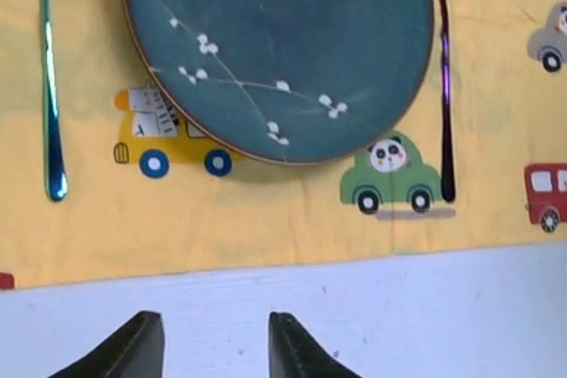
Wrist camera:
How far ahead along the tool axis is the glossy round teal ceramic plate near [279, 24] from the TCP, in mm? Tell me briefly.
Answer:
Approx. 278 mm.
Quick one: is the glossy round teal ceramic plate leftward of the tool tip? (yes/no)
Answer:
no
